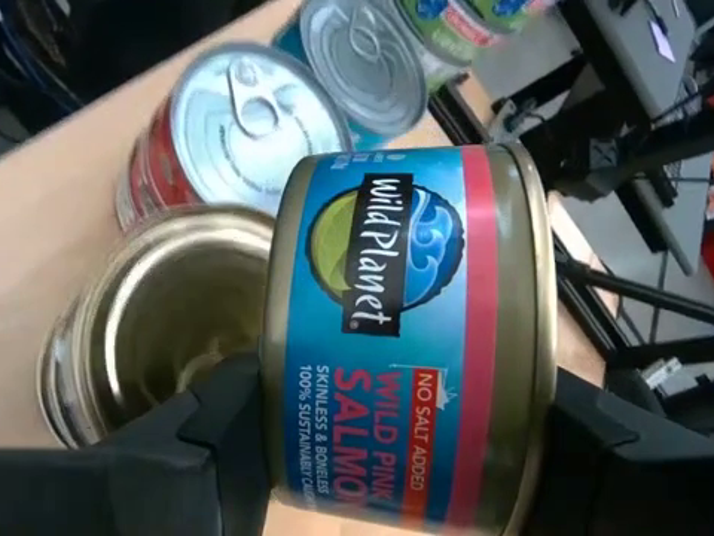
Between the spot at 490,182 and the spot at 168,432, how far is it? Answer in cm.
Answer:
Somewhere around 6 cm.
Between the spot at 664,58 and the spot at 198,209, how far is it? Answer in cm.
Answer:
Somewhere around 114 cm.
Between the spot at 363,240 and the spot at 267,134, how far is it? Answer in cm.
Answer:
Somewhere around 15 cm.
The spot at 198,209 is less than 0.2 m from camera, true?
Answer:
Yep.
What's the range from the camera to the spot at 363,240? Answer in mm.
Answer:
It's about 78 mm away.
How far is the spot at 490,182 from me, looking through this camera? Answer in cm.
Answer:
It's roughly 8 cm from the lens.
